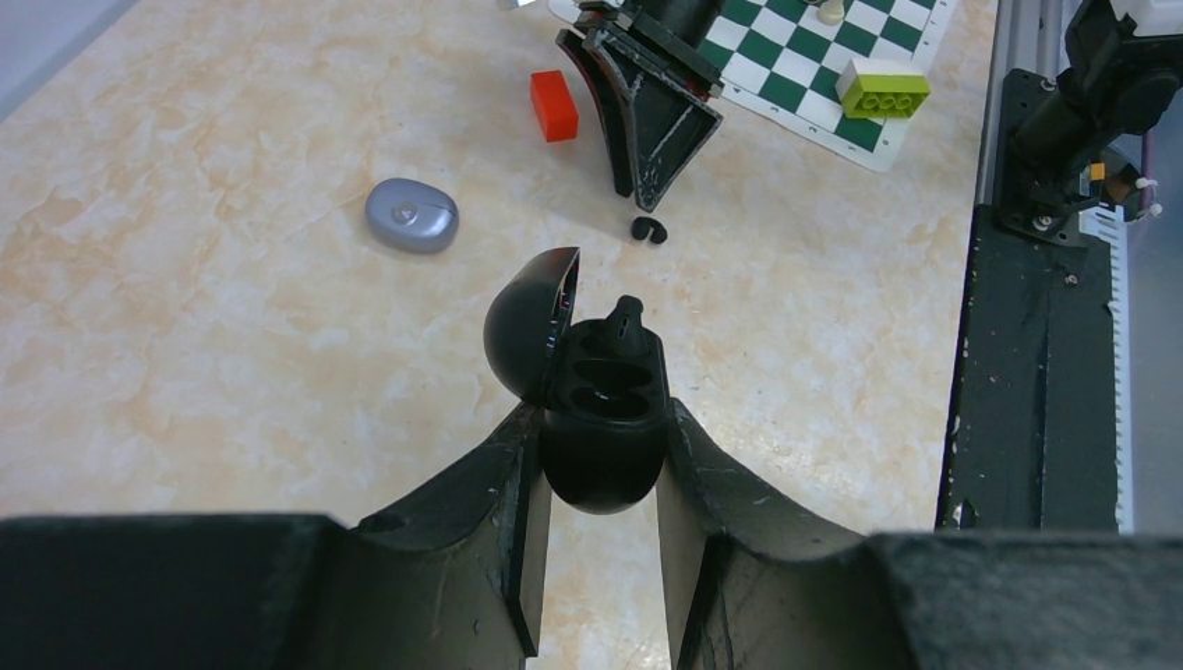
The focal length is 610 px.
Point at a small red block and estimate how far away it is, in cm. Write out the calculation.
Location: (555, 110)
Endpoints: (542, 73), (566, 138)
Span in the image = sqrt((566 - 542)**2 + (138 - 73)**2) = 69 px
Actual span ~ 5.5 cm
Depth = focal length * actual span / span in the image = 610 * 5.5 / 69 = 48.6 cm
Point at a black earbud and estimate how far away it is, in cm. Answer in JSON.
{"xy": [646, 224], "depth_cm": 44.6}
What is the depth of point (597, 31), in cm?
35.2
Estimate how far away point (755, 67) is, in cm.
54.2
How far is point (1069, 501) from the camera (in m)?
0.403
